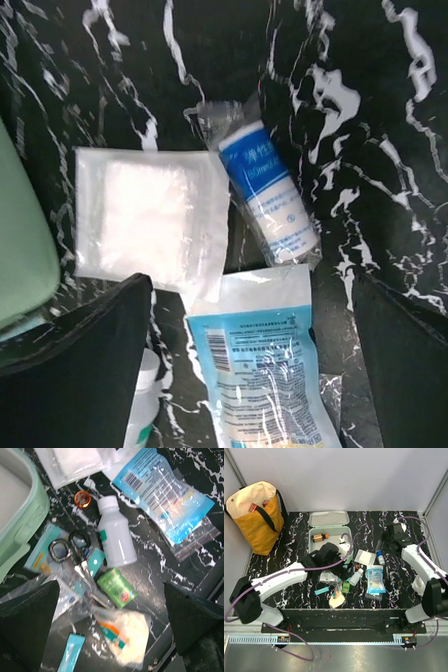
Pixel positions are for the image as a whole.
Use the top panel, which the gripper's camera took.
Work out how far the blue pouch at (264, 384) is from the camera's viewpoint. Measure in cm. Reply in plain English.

The distance between the lens and the blue pouch at (264, 384) is 27 cm.

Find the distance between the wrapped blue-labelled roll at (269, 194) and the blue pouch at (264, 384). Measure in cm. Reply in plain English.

The Euclidean distance from the wrapped blue-labelled roll at (269, 194) to the blue pouch at (264, 384) measures 13 cm.

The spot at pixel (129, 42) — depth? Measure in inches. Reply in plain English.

In camera coordinates, the spot at pixel (129, 42) has a depth of 11 in.

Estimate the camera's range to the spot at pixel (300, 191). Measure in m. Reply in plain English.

The spot at pixel (300, 191) has a depth from the camera of 0.26 m.

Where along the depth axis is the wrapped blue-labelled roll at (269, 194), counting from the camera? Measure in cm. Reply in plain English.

Along the camera's viewing axis, the wrapped blue-labelled roll at (269, 194) is 24 cm out.

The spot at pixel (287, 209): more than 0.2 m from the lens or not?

yes

